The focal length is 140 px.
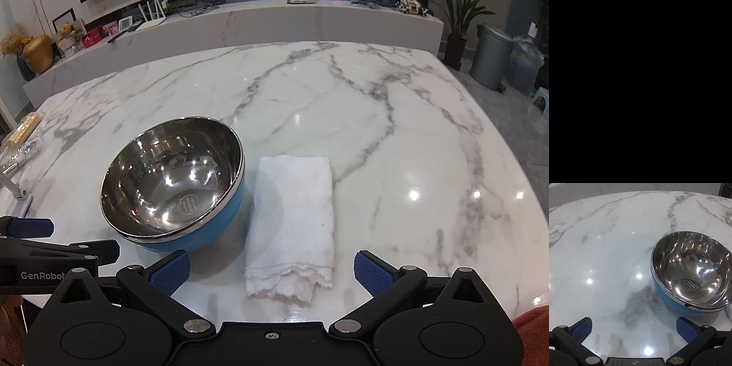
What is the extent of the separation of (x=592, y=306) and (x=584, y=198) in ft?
4.760

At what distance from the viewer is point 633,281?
0.812 feet

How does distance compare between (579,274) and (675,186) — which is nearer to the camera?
(579,274)

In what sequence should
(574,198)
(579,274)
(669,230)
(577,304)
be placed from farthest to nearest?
(574,198), (669,230), (579,274), (577,304)

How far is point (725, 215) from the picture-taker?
41.4 centimetres

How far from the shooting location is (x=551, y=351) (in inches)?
2.22

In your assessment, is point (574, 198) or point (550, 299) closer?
point (550, 299)

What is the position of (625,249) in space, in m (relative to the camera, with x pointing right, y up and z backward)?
(-0.031, 0.053, -0.297)

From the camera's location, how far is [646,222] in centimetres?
35.8

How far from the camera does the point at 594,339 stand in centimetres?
18.7

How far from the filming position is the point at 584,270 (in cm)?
26.5

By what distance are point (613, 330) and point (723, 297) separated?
0.165 m

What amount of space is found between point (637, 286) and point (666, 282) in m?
0.062

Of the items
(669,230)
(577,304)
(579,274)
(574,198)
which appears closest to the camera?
(577,304)

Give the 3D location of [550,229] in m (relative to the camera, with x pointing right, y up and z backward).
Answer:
(-0.278, 0.148, -0.369)

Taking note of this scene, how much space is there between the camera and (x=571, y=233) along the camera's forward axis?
0.345m

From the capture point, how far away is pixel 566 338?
72 mm

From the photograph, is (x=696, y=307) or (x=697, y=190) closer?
(x=696, y=307)

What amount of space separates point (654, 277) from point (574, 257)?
207mm

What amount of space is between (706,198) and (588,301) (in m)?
0.591

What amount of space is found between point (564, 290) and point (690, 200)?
1.649ft

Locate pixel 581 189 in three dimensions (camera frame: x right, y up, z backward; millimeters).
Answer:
(-586, 884, -1188)

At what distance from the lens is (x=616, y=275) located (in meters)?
0.256
